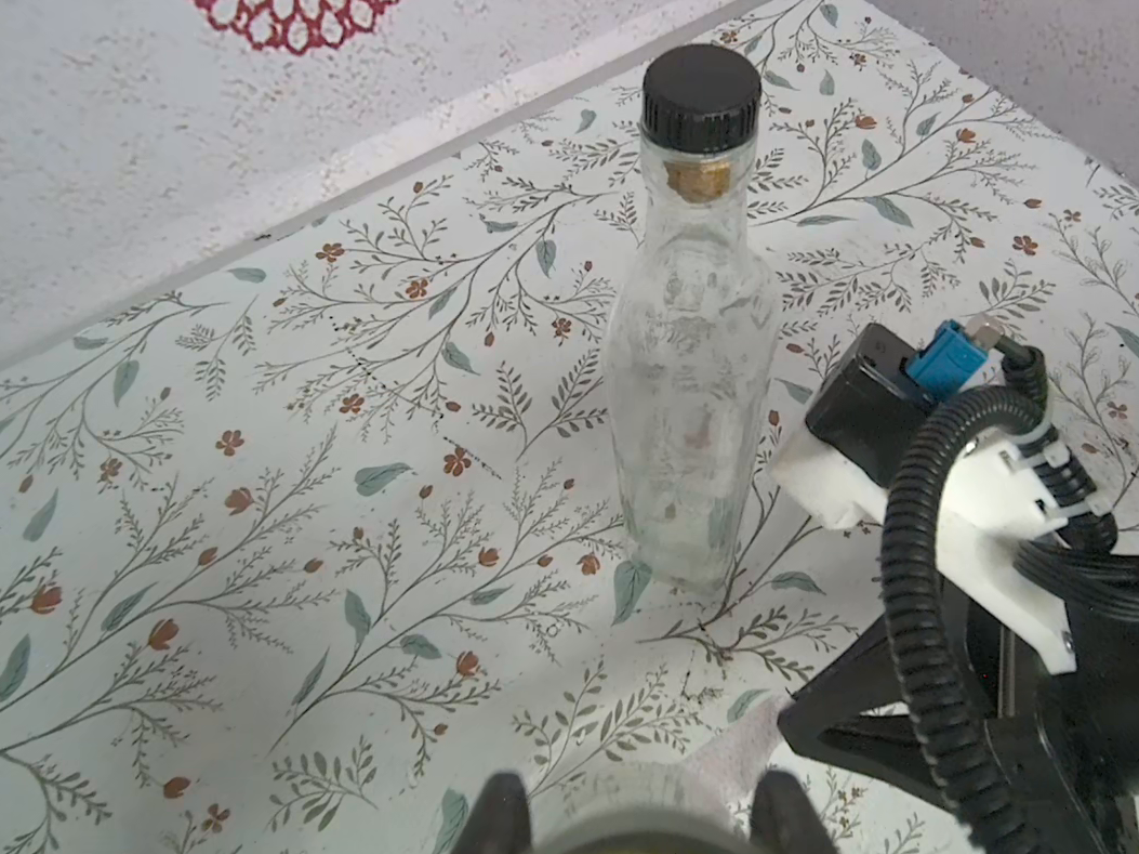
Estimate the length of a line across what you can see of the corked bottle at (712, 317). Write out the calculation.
Actual span ≈ 5.3 cm
Opposite edges: (617, 304), (776, 326)
Span in pixels = √((776 − 617)² + (326 − 304)²) = 161 px
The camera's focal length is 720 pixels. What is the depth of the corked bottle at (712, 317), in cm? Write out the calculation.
Distance = focal length × actual span ÷ span in pixels = 720 × 5.3 ÷ 161 = 23.7 cm
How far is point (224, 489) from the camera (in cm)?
41.8
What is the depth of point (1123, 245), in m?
0.49
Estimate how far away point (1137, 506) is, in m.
0.40
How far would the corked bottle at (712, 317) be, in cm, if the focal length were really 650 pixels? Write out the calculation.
Distance = focal length × actual span ÷ span in pixels = 650 × 5.3 ÷ 161 = 21.4 cm
